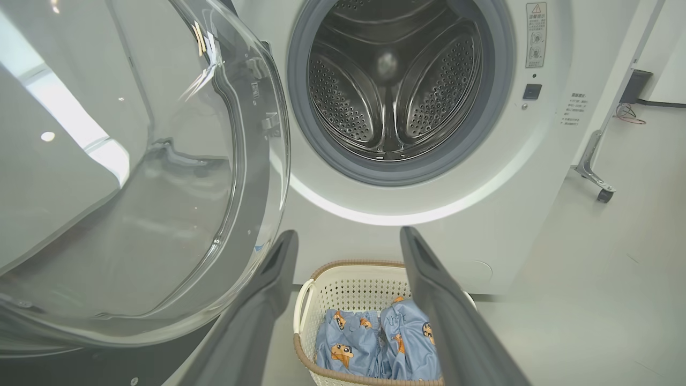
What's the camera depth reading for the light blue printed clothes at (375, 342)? Around 460 millimeters.
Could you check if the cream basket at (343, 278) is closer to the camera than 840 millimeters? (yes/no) Yes.
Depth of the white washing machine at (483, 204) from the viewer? Around 471 millimeters.
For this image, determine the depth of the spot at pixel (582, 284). Around 655 millimeters.
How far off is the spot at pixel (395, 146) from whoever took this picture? Around 477 millimeters.
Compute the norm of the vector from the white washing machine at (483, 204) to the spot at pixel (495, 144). Around 106 millimeters.
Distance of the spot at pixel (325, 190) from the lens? Around 506 millimeters.
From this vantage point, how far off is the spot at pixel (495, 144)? Around 433 millimeters.
